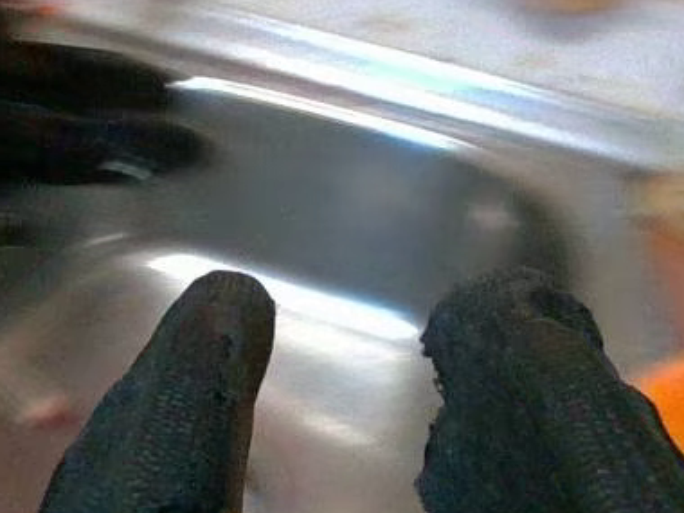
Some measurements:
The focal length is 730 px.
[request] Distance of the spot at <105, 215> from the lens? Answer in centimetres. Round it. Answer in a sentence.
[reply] Seen from the camera, the spot at <105, 215> lies at a depth of 50 centimetres.
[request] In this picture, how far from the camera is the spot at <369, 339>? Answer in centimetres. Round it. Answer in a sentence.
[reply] Along the camera's viewing axis, the spot at <369, 339> is 50 centimetres out.
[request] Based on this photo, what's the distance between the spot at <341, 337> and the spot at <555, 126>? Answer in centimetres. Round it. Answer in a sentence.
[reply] Measured point to point, the spot at <341, 337> and the spot at <555, 126> are 20 centimetres apart.
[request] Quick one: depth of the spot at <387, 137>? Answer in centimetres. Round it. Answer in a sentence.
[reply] The spot at <387, 137> sits 47 centimetres from the camera.
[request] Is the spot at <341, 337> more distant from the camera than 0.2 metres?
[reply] Yep.
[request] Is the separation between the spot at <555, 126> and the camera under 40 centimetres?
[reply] Nope.
